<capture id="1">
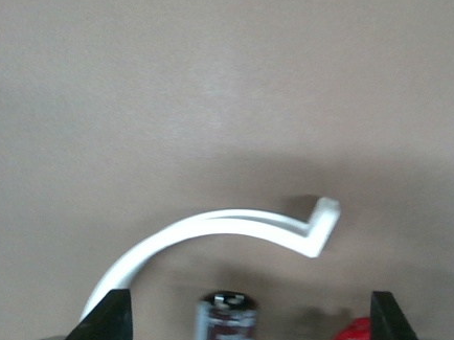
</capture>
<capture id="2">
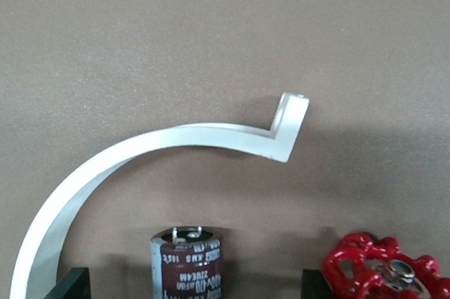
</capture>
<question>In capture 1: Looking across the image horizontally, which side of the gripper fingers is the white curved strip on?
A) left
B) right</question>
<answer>B)</answer>
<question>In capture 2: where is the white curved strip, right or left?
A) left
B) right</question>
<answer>A)</answer>
